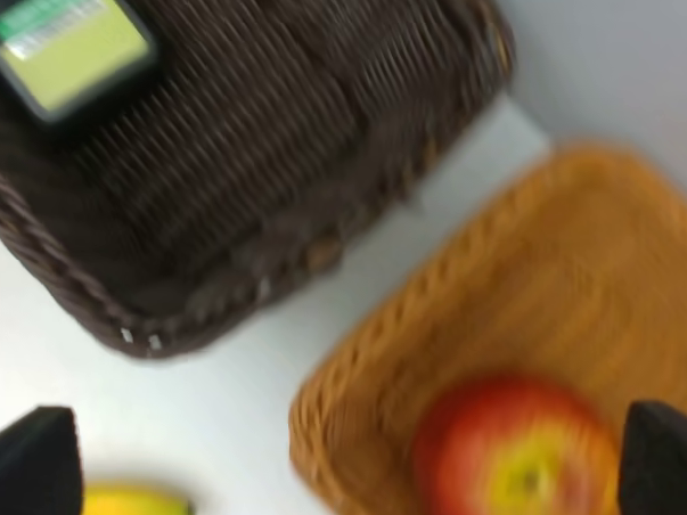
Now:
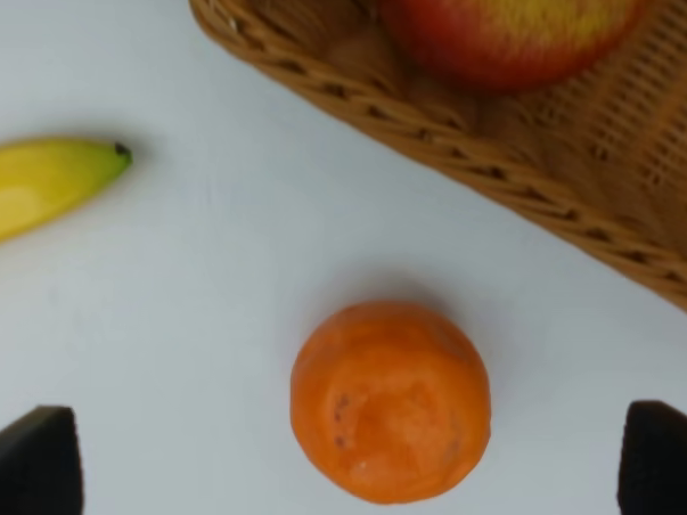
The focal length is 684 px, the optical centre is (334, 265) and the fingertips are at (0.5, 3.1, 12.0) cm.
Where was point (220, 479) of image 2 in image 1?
out of view
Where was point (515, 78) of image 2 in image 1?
out of view
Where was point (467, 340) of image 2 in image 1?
out of view
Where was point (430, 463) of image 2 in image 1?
out of view
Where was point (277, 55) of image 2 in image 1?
[339, 498]
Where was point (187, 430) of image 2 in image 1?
out of view
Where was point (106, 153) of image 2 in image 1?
[179, 511]
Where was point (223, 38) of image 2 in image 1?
[306, 478]
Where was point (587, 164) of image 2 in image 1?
out of view
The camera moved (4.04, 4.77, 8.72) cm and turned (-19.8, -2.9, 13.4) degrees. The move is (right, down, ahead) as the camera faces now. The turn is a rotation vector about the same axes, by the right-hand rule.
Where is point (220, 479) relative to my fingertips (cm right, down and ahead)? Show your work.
In image 1: out of view, so can't triangulate
Depth ≈ 28.1 cm
Right of the camera = (x - centre x) × depth / focal length = (220 - 334) × 28.1 / 684 = -4.7 cm
Down from the camera = (y - centre y) × depth / focal length = (479 - 265) × 28.1 / 684 = 8.8 cm
Offset = (right, down, depth) - fingertips = (-4.7, 8.8, 28.1) - (0.5, 3.1, 12.0) = (-5.2, 5.7, 16.1) cm
Is that point where the fingertips would close? no
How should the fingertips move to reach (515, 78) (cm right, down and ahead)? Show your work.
In image 1: out of view, so can't triangulate
Depth ≈ 18.7 cm
Right of the camera = (x - centre x) × depth / focal length = (515 - 334) × 18.7 / 684 = 4.9 cm
Down from the camera = (y - centre y) × depth / focal length = (78 - 265) × 18.7 / 684 = -5.1 cm
Offset = (right, down, depth) - fingertips = (4.9, -5.1, 18.7) - (0.5, 3.1, 12.0) = (4.4, -8.2, 6.7) cm
Is that point where the fingertips would close? no
